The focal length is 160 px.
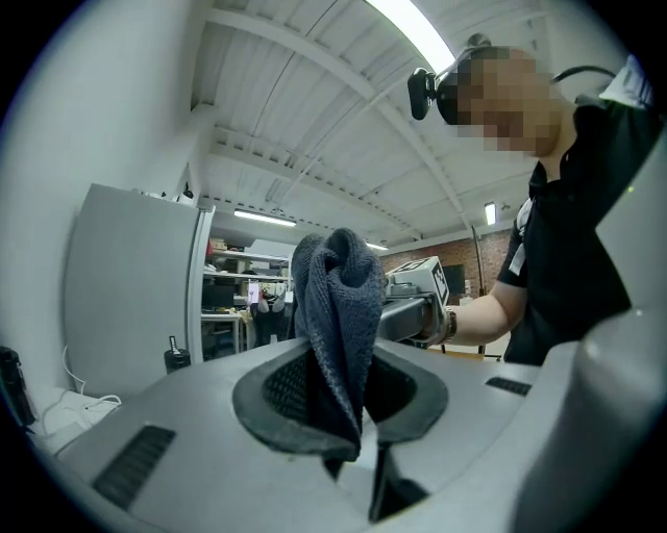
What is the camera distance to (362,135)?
1563 mm

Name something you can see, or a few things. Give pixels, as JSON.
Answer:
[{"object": "cloth", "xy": [339, 313]}]

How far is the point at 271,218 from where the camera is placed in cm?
275.5

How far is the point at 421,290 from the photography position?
0.623 feet

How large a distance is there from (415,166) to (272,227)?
10.792 feet

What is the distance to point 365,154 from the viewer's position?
185.2cm

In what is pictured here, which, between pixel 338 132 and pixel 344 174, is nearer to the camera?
pixel 338 132

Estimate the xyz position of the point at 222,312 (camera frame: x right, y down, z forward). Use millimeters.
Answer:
(-1852, 873, 2221)

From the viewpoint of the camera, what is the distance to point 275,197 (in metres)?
2.815

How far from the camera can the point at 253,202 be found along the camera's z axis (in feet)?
9.657

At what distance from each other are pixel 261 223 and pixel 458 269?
4.803 meters

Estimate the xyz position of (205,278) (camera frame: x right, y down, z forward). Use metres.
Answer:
(-2.751, 0.390, 2.819)

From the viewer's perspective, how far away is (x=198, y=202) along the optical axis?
8.047 ft

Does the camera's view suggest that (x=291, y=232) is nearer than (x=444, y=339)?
No

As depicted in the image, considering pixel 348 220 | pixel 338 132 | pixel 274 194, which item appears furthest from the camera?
pixel 348 220

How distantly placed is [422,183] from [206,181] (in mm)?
3707

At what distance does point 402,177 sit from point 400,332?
8.938 ft

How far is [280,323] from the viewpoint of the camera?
1.681 meters
